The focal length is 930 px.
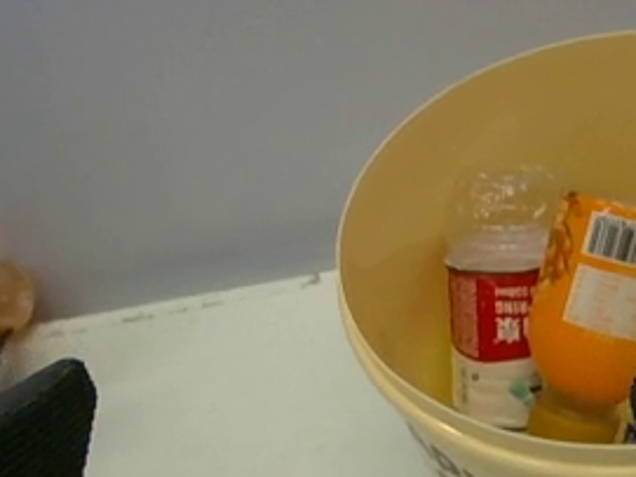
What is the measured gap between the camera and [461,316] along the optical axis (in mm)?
459

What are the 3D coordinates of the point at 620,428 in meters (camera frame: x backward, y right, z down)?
(-0.413, 0.138, 0.087)

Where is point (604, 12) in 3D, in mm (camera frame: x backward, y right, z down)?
(-605, 191, -150)

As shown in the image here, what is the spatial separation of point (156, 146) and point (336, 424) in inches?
9.77

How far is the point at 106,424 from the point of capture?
69.7 cm

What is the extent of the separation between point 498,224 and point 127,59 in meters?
0.326

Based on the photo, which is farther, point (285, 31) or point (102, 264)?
point (102, 264)

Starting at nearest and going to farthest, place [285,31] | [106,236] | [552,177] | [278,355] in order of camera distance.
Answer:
[552,177] → [285,31] → [278,355] → [106,236]

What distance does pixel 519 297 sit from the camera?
43.9cm

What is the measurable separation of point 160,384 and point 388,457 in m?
0.203

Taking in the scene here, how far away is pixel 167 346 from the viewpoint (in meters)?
0.742

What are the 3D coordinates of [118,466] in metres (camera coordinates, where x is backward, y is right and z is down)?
(-0.671, -0.143, 0.164)

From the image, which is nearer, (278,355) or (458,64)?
(458,64)

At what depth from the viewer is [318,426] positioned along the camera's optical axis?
2.097 feet

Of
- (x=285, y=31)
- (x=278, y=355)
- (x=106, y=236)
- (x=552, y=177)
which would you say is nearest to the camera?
(x=552, y=177)

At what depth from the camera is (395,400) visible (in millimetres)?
343

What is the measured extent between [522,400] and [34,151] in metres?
0.436

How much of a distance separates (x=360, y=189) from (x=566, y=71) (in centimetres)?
12.5

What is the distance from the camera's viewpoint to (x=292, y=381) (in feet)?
2.216

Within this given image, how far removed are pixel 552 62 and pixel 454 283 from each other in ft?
0.392

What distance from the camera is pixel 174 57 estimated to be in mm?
649

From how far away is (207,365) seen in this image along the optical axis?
2.341 ft

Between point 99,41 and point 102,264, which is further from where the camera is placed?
point 102,264
